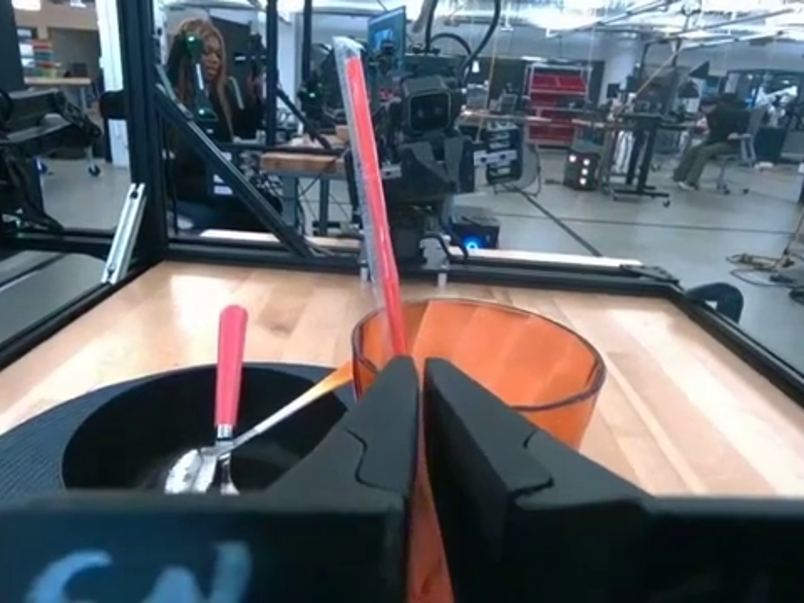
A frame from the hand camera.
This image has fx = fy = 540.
Question: Quick one: fingertip distance to the orange cup at (518,352)? Use millimetres. Roughly is fine.
Answer: 132 millimetres

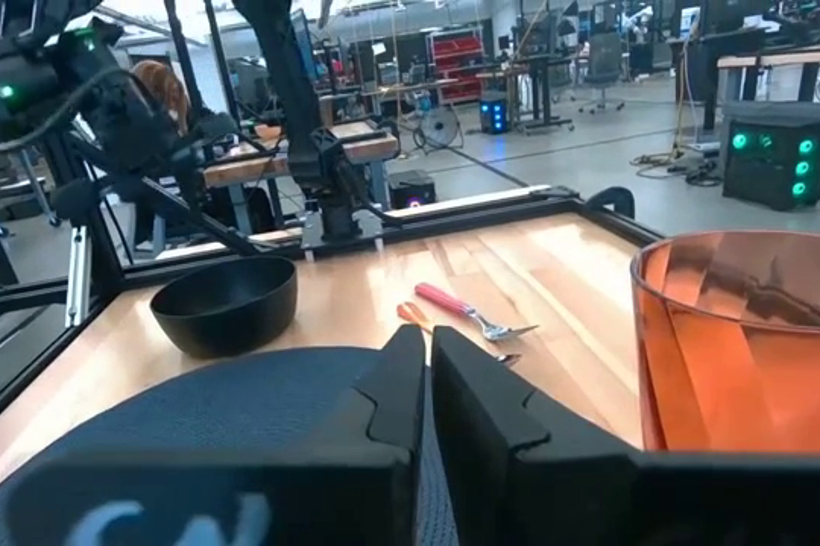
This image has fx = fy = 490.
Question: Quick one: fingertip distance to the cup at (753,296)? Use millimetres. Roughly is fine.
Answer: 186 millimetres

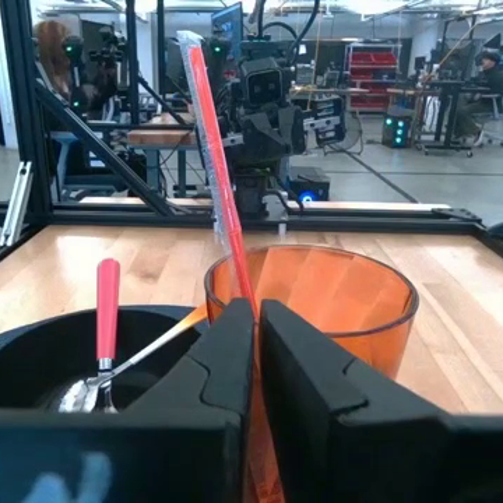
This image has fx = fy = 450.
Question: Quick one: fingertip distance to the orange cup at (348,294)? Use millimetres. Roughly is fine.
Answer: 130 millimetres

